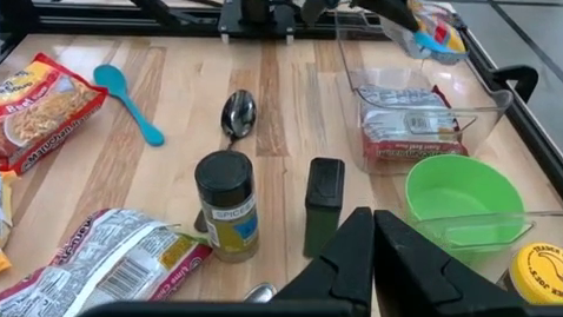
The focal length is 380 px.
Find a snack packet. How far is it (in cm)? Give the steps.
Position in the image: (22, 117)
Endpoints: (6, 80), (56, 147)
Span in pixels = sqrt((56 - 6)^2 + (147 - 80)^2) = 84 px
Real span ≈ 9.7 cm
Depth = focal length * real span / span in pixels = 380 * 9.7 / 84 = 43.9 cm
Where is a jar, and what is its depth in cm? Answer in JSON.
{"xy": [545, 276], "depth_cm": 24.7}
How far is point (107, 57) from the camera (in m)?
0.581
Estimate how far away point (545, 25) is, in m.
3.034
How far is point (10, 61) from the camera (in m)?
0.551
